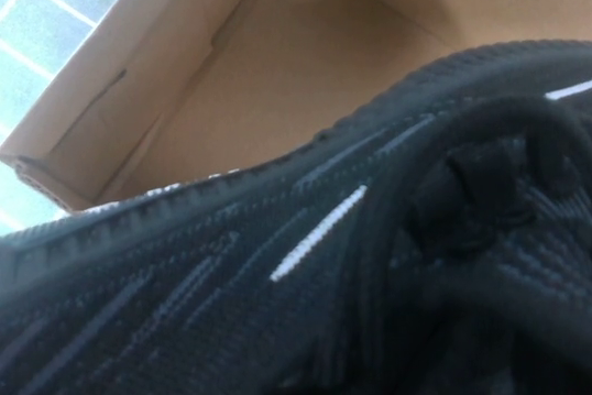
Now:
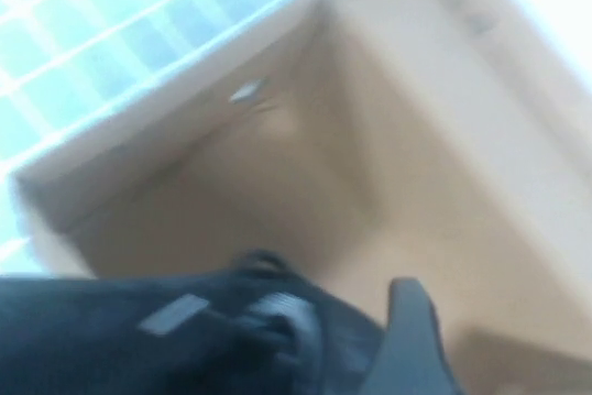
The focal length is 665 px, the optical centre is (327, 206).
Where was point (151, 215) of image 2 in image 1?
[195, 132]
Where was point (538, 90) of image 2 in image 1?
out of view
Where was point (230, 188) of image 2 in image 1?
[275, 74]
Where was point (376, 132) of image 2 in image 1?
out of view
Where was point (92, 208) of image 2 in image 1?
[127, 146]
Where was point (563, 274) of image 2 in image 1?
out of view
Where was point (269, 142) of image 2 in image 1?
[304, 2]
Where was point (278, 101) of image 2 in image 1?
out of view
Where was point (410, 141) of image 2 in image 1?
out of view
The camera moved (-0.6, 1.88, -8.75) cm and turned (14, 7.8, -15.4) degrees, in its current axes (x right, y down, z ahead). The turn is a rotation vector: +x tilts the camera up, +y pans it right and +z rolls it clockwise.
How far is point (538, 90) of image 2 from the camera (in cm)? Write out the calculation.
Match in image 1: out of view, so can't triangulate
Estimated depth ≈ 54.1 cm
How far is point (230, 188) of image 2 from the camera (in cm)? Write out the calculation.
Match in image 1: (275, 74)
Lens distortion: small
With the camera's turn undone = (275, 74) rotated by (-14, -7.8, 15.4) degrees = (200, 215)
Parallax in x = 200 - 230 = -30 px
Pixels from centre = 200 - 327 = -127 px
Depth = (focal length × move right - pixels from centre × move ahead) / parallax = (665 × (-0.6) - (-127) × (-8.75)) / (-30) = (-399 - 1111.25) / (-30) = -1510.25 / (-30) = 50.3 cm
